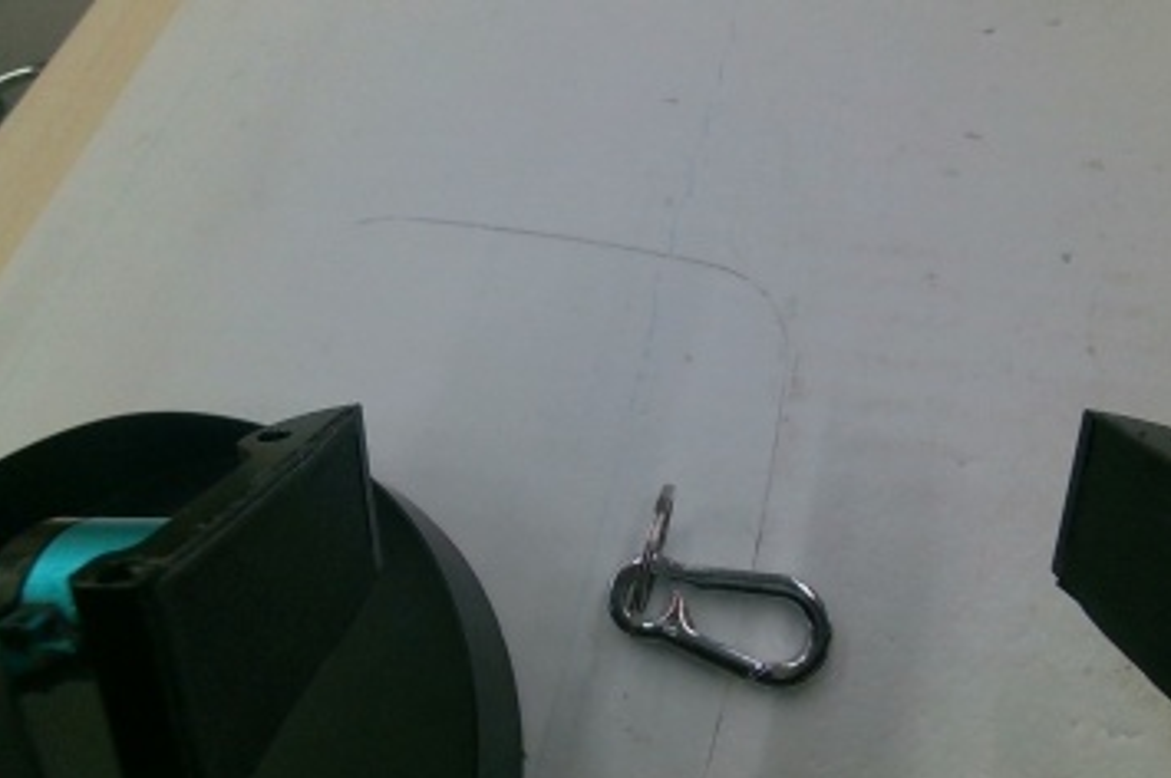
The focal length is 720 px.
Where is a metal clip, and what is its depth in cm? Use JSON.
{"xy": [651, 568], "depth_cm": 16.0}
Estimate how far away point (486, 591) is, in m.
0.165
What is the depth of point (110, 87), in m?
0.270
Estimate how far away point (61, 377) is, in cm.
20.0
